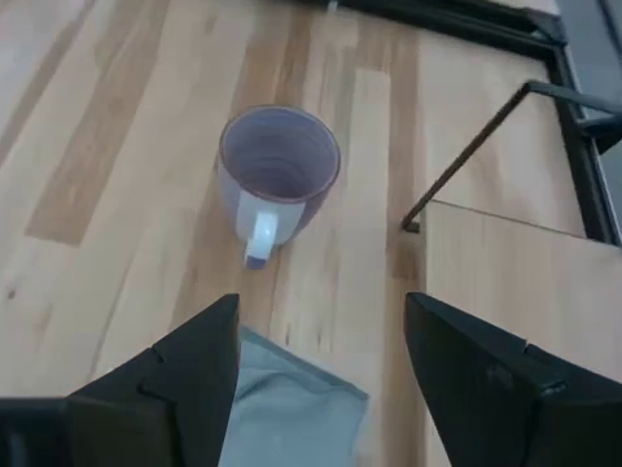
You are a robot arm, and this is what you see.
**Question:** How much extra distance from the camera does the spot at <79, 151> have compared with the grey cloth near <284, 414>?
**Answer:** Just about 86 millimeters.

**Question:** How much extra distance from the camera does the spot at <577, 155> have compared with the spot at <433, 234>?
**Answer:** Just about 150 millimeters.

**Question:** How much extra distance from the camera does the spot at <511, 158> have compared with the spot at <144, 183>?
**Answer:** Just about 126 millimeters.

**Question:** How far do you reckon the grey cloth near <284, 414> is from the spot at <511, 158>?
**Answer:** Around 389 millimeters.

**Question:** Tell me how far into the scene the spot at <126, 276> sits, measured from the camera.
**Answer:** It's about 332 millimeters away.

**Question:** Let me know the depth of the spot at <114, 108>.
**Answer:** About 404 millimeters from the camera.

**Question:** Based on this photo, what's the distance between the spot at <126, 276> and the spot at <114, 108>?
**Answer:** Best guess: 180 millimeters.

